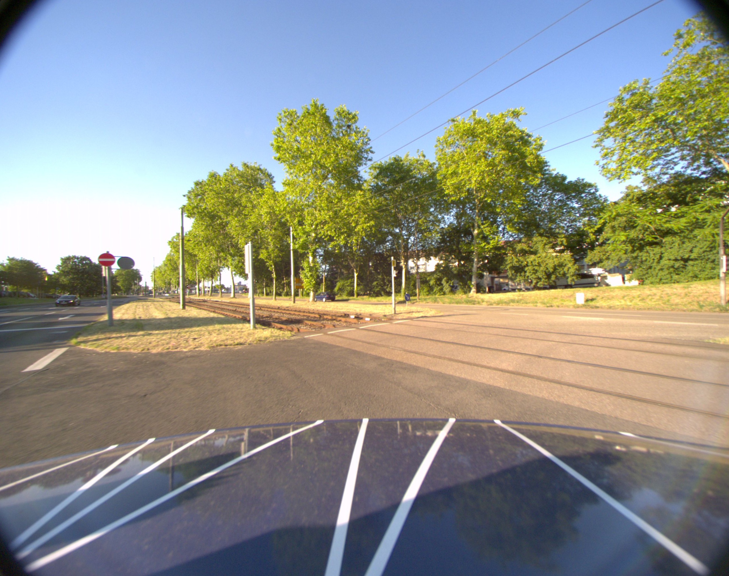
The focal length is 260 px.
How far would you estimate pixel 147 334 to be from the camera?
9487 mm

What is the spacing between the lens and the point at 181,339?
841cm

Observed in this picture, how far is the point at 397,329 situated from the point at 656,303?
19.6 metres

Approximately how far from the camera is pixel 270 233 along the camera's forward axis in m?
32.4

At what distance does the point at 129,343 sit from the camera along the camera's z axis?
315 inches

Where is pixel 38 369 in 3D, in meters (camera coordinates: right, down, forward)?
(-7.47, 1.80, 5.84)

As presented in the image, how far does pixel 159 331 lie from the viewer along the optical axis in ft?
33.4

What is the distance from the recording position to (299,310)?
20.5 metres

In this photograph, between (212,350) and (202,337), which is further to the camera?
(202,337)

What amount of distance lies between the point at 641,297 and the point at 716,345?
16.4m

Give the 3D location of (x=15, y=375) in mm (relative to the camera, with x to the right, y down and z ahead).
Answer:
(-7568, 1812, 5526)

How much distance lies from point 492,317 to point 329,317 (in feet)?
29.6

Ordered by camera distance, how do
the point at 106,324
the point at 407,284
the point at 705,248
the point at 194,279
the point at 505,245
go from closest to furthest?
the point at 106,324 → the point at 705,248 → the point at 505,245 → the point at 407,284 → the point at 194,279

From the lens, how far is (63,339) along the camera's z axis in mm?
9845

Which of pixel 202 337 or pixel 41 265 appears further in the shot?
pixel 41 265

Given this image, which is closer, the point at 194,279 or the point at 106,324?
the point at 106,324

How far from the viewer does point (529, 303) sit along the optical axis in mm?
21302

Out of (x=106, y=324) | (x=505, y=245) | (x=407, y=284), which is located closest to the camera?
(x=106, y=324)

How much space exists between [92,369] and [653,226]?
118 feet

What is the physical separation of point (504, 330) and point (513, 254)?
25.9 m

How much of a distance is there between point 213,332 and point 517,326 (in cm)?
1163

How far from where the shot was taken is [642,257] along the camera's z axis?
23.4 m

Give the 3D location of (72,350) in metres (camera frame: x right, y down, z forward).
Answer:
(-8.84, 1.78, 7.72)
